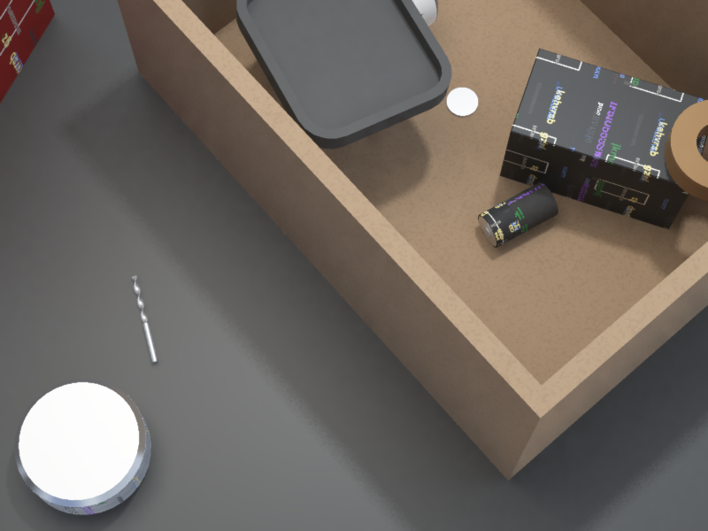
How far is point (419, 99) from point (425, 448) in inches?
9.12

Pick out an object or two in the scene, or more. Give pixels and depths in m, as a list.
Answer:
- coin [462,102]: 1.032 m
- can [82,446]: 0.913 m

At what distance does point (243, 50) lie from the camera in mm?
1048

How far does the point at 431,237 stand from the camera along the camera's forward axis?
997 millimetres

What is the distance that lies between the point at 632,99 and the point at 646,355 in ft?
0.56

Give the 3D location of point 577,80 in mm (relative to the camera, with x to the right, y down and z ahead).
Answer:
(151, -125, 957)

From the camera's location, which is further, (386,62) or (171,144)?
(171,144)

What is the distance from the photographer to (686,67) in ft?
3.29

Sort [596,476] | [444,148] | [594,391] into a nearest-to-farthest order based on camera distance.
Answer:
[594,391], [596,476], [444,148]

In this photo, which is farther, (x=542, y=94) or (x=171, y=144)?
(x=171, y=144)

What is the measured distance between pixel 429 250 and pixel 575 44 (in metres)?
0.20

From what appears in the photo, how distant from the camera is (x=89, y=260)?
99.4cm

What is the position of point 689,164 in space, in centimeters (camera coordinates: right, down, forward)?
(21.6, -6.5, 91.4)

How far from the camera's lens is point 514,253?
3.259 feet

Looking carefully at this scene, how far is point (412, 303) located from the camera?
33.20 inches

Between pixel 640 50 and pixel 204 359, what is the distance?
1.275 feet

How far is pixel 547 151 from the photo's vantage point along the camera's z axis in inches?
37.51

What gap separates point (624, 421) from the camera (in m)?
0.95
